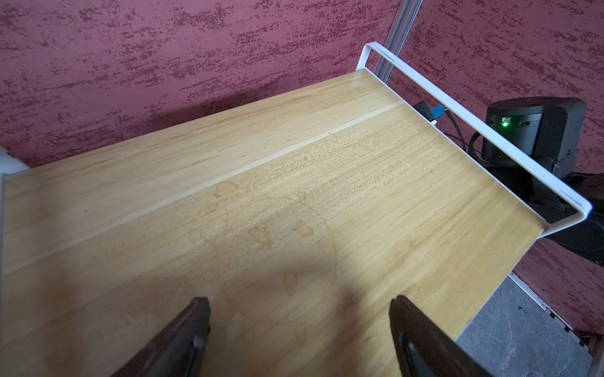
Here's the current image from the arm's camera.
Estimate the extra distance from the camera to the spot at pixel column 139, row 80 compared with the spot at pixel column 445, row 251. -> Looks like 157 millimetres.
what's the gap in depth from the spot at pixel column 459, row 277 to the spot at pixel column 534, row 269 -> About 374 millimetres further away.
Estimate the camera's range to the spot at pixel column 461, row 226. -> Looks like 142 millimetres.
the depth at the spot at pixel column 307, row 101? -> Approximately 191 millimetres.
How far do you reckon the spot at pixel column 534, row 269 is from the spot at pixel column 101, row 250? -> About 777 millimetres, straight-line.
